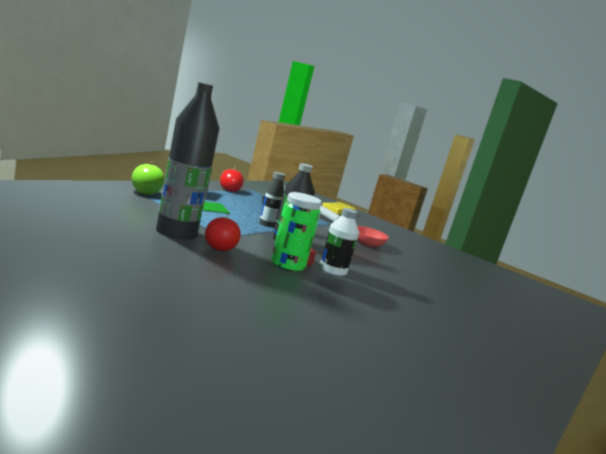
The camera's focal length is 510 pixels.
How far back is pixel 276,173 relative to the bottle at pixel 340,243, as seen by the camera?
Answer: 0.6 feet.
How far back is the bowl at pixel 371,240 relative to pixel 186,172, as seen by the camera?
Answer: 1.1 feet.
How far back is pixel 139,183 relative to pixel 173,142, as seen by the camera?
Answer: 0.8 feet.
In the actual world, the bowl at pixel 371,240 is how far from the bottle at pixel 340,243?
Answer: 0.9 feet.
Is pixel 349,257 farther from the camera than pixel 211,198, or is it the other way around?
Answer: Pixel 211,198.
